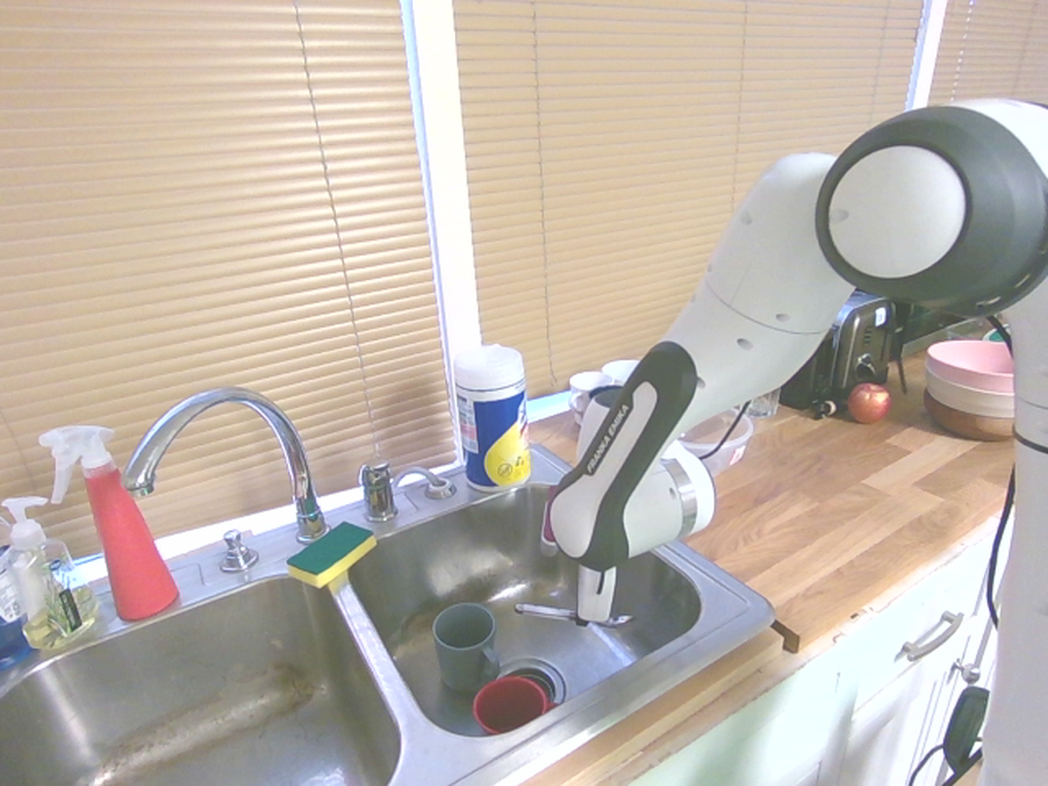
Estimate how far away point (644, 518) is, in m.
0.619
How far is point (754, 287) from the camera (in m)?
0.488
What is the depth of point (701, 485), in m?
0.665
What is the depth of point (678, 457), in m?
0.678
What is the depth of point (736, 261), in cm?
49.5
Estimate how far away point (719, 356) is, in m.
0.519
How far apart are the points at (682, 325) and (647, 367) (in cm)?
4.6
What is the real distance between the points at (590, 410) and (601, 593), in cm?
21.0
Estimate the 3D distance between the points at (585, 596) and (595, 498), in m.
0.188
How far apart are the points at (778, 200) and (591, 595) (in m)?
0.471
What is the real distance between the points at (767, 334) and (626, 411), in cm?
13.5
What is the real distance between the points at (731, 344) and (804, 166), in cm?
13.9
